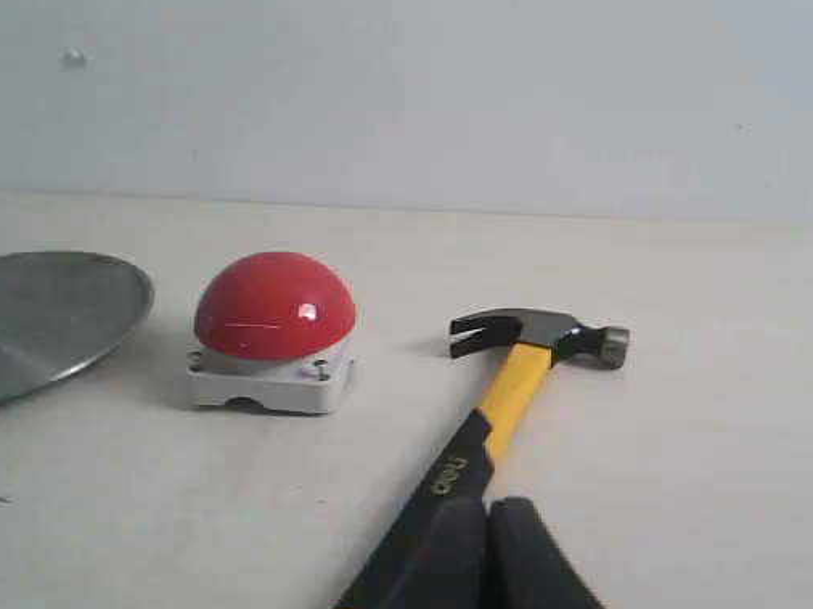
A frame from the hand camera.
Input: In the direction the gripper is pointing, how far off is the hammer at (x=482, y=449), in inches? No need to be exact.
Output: approx. 10 inches
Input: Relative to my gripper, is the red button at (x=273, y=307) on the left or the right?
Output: left
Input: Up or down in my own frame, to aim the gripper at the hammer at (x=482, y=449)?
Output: down
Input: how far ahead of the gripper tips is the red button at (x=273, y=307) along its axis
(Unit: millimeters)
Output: approx. 302 millimeters
